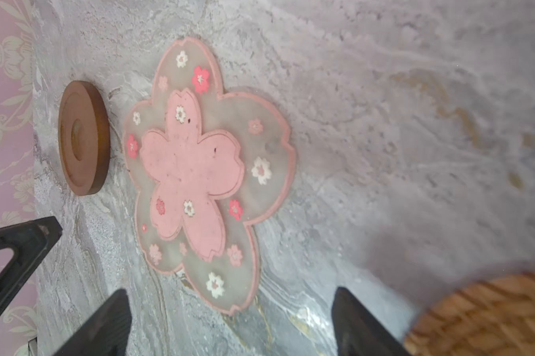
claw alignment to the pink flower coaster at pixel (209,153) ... left 9 mm, then up 16 mm
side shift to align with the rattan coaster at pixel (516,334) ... right 80 mm
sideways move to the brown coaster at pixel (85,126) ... left 140 mm
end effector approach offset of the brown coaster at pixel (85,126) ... 187 mm
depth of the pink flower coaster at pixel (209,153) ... 156 mm
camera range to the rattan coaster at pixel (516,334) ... 73 mm
